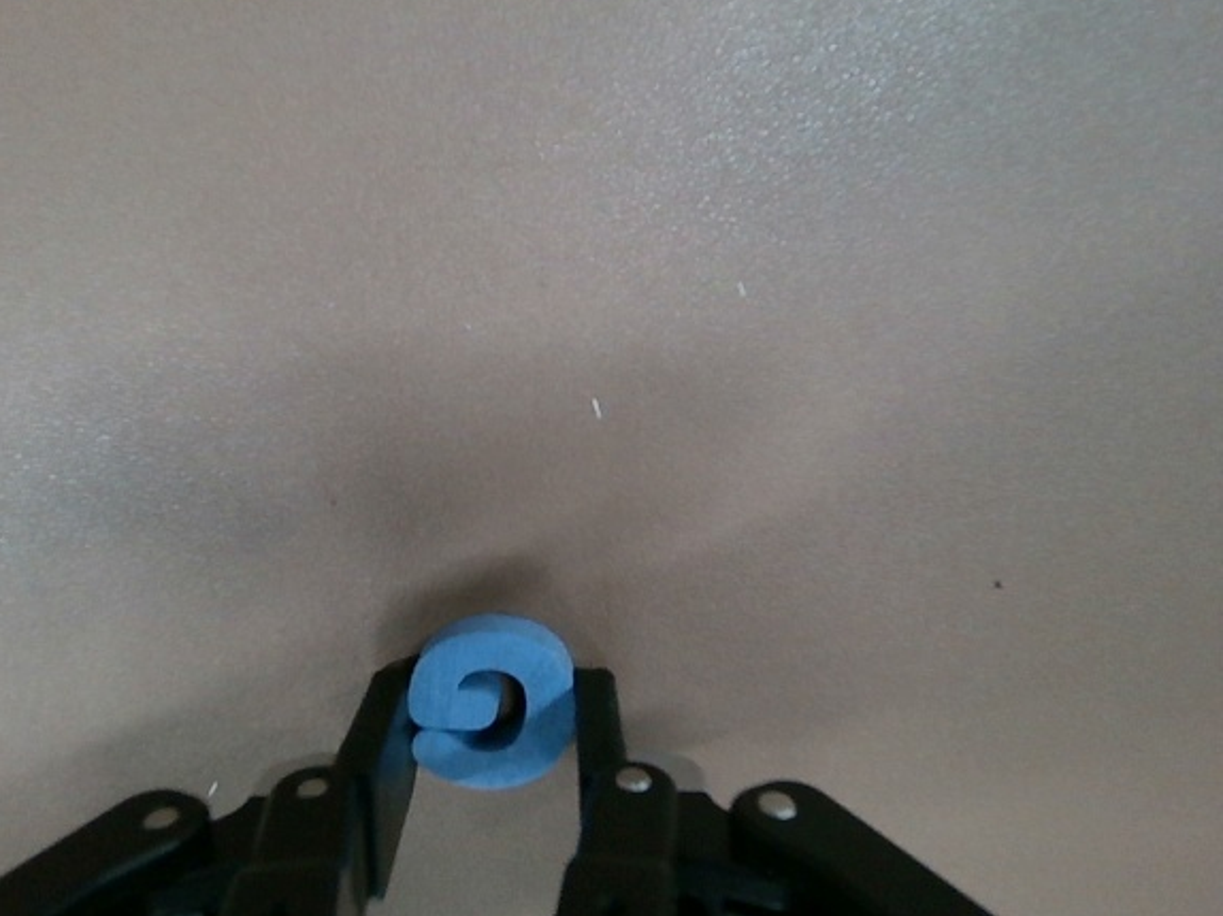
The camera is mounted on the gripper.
From the image, the width of the blue letter is estimated at 1.2 inches.
